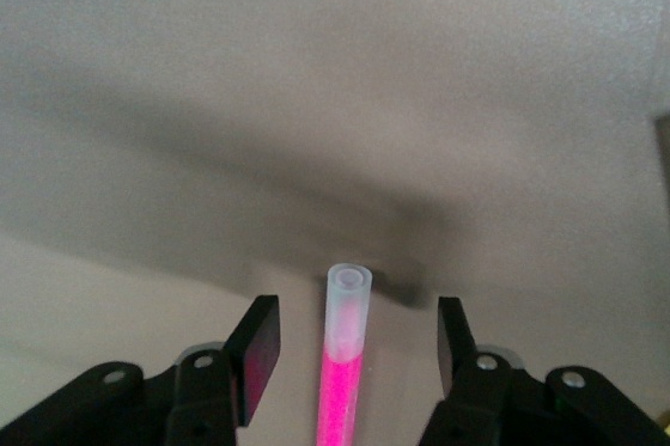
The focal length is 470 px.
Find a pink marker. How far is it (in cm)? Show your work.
Location: (341, 376)
Opposite edges: (322, 353), (363, 356)
Size in the image = √((363 - 322)² + (356 - 353)²) = 41 px
Physical size ≈ 1.5 cm
Distance = focal length × physical size / size in the image = 470 × 1.5 / 41 = 17.2 cm
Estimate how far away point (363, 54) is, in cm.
13.1
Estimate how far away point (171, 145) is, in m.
0.150
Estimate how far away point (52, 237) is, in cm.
17.2
